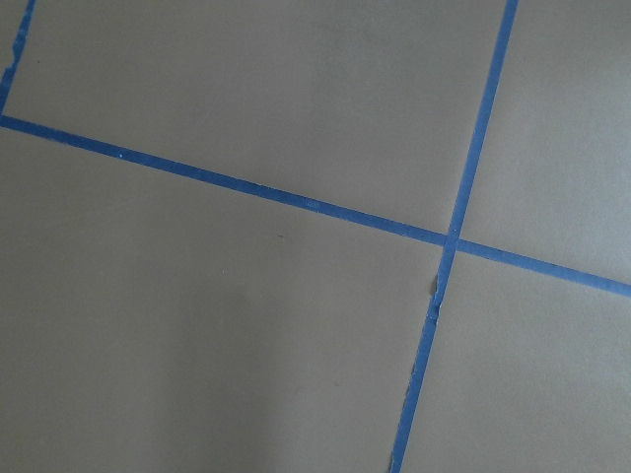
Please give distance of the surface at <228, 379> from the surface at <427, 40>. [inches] Going straight from the surface at <228, 379> to the surface at <427, 40> covers 13 inches.
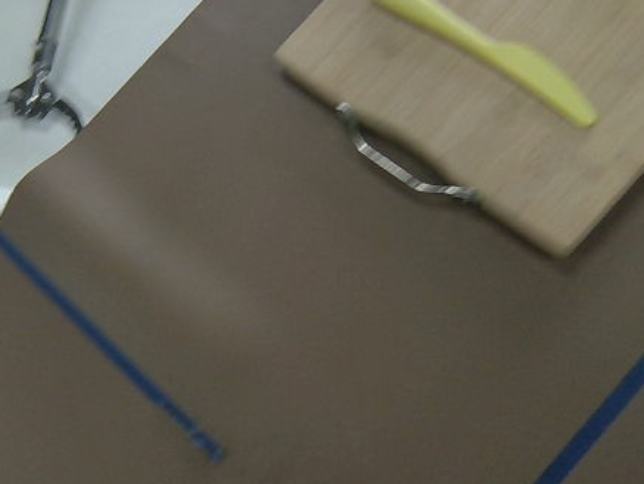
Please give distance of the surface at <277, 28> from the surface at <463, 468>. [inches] Going straight from the surface at <277, 28> to the surface at <463, 468> covers 13 inches.
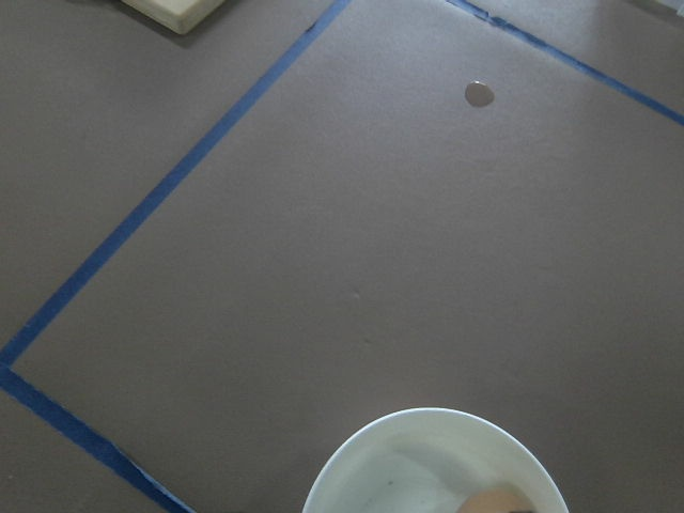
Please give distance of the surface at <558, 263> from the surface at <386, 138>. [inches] Going straight from the surface at <558, 263> to the surface at <386, 138> covers 5 inches.
